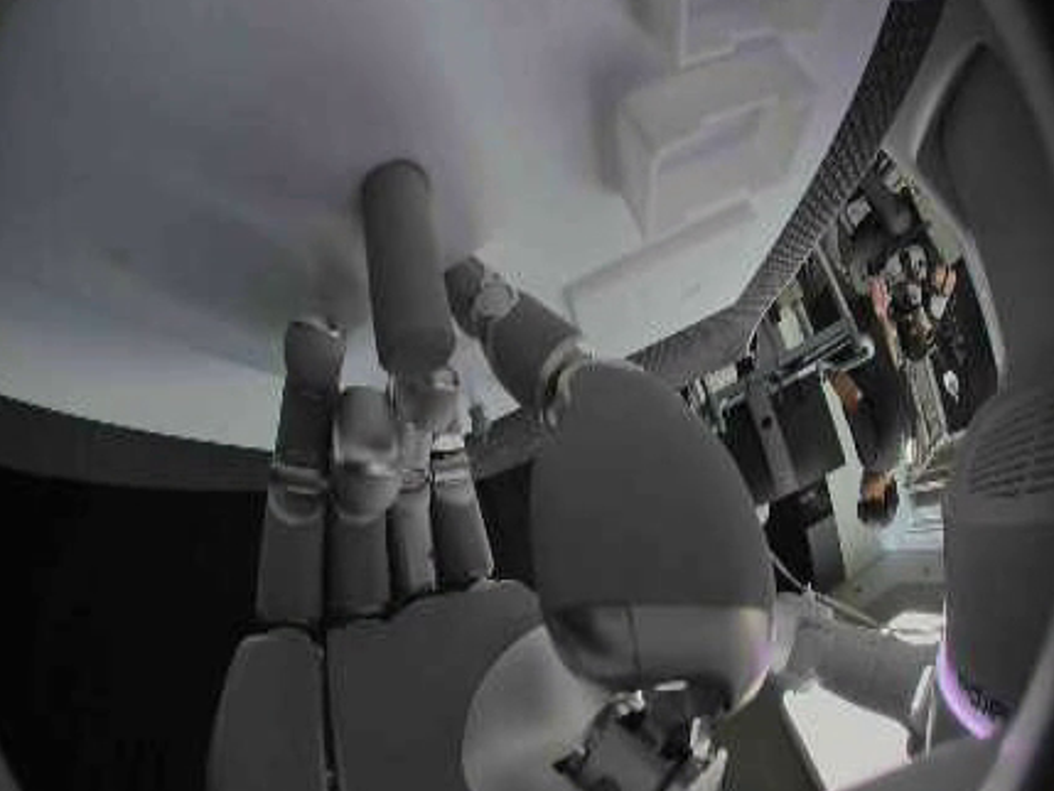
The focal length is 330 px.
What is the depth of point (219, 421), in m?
0.15
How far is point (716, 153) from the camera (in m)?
0.09
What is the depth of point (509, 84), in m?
0.06
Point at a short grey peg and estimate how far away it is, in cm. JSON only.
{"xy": [406, 259], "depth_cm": 5.8}
